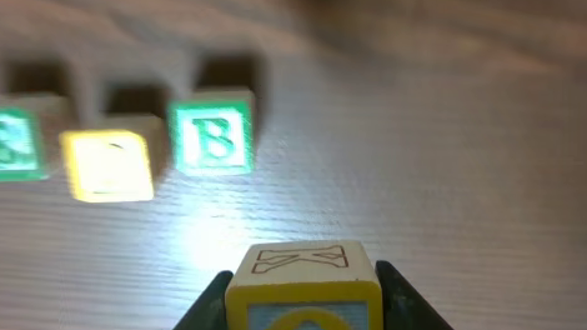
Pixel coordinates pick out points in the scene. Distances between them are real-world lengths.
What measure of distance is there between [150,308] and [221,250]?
54 mm

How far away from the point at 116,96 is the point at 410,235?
160 millimetres

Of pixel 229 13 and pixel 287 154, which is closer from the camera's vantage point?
pixel 229 13

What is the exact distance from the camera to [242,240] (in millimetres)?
211

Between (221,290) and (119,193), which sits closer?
(221,290)

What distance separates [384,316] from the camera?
81 millimetres

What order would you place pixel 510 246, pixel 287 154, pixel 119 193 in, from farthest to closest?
1. pixel 510 246
2. pixel 287 154
3. pixel 119 193

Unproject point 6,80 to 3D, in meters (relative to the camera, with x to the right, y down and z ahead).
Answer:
(-0.130, -0.038, 0.181)

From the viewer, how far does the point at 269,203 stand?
20.4 cm

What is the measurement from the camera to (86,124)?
0.620 feet

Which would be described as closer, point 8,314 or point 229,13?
point 229,13

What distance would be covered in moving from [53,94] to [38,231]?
0.07 meters

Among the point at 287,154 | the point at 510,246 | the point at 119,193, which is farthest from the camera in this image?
the point at 510,246

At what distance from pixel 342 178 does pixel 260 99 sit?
5.6 centimetres

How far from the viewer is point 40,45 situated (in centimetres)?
17.6

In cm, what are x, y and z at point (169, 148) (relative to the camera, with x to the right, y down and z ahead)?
(-6.0, -0.8, 19.4)

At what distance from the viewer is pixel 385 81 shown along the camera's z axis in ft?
0.61

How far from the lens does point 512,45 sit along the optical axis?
0.18 m

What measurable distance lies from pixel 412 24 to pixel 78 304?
0.22 meters

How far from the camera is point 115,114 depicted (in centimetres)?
18.7

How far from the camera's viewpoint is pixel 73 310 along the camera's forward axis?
0.22 m

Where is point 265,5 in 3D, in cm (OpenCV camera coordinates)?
(-1.2, -6.9, 17.4)

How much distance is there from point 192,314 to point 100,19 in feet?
0.49
